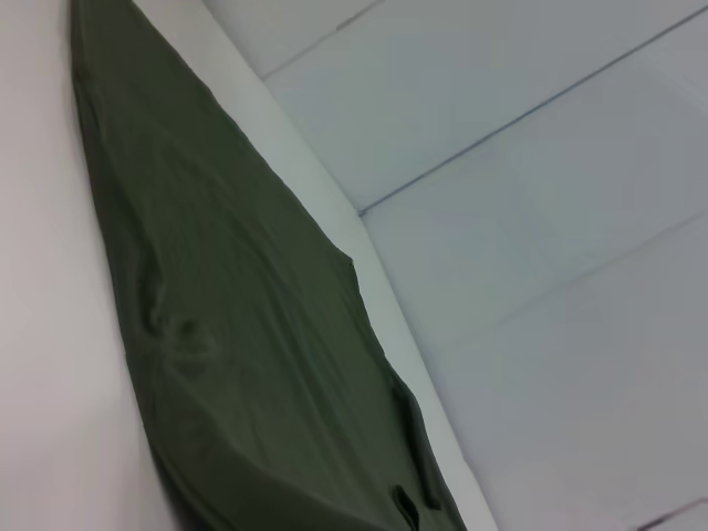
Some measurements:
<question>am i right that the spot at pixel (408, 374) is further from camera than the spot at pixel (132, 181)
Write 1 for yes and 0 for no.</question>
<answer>1</answer>
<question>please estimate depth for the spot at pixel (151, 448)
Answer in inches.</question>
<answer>11.1in</answer>
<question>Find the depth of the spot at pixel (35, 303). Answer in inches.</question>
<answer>10.3in</answer>
